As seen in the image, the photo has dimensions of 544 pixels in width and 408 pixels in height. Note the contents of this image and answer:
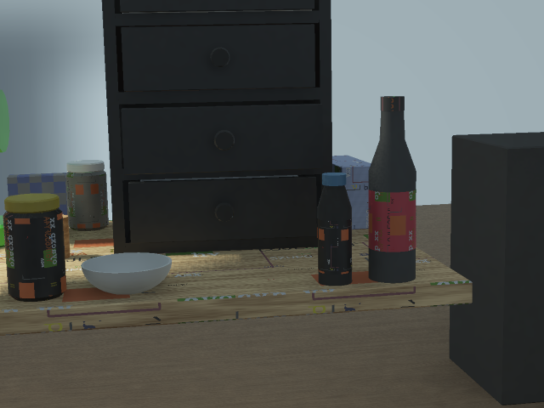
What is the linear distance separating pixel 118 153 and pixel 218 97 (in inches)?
6.51

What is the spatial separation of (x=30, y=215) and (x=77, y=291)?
123 millimetres

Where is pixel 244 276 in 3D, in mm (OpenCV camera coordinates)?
(-36, 95, 1183)

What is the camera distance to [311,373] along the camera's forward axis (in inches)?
116.27

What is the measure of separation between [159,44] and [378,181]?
0.383m

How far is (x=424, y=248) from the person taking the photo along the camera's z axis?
15.735ft

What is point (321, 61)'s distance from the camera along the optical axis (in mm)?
1310

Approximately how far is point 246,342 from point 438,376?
0.737 metres

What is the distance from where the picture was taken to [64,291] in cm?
110.1

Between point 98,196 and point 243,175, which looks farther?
point 98,196

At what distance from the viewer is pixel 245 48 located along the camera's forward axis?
1.286 meters

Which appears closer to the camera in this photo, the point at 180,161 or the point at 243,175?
the point at 180,161

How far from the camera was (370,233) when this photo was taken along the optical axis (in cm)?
114.5

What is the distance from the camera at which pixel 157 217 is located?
4.307 feet

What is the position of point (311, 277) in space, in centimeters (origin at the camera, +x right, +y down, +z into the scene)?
(5.1, 9.5, 117.1)

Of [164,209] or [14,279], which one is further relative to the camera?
[164,209]

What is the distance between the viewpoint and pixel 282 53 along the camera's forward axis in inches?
50.86
